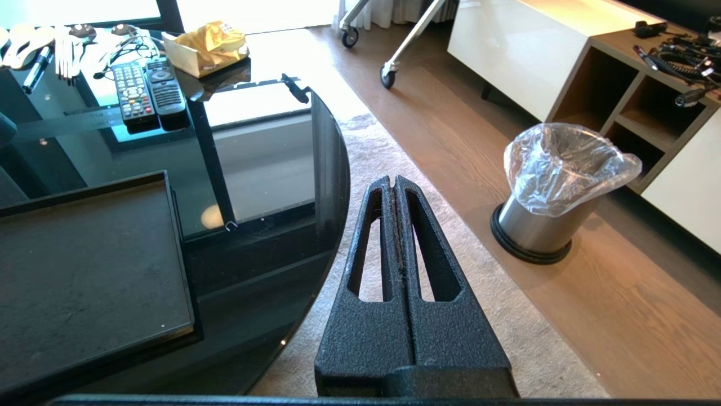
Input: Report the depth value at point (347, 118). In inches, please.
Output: Approximately 56.4 inches.
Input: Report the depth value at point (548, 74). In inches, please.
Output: Approximately 48.9 inches.
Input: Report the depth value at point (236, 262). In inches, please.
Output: Approximately 16.8 inches.
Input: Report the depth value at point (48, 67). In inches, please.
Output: Approximately 27.4 inches.
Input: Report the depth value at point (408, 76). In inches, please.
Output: Approximately 67.1 inches.
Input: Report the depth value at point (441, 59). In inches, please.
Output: Approximately 73.3 inches.
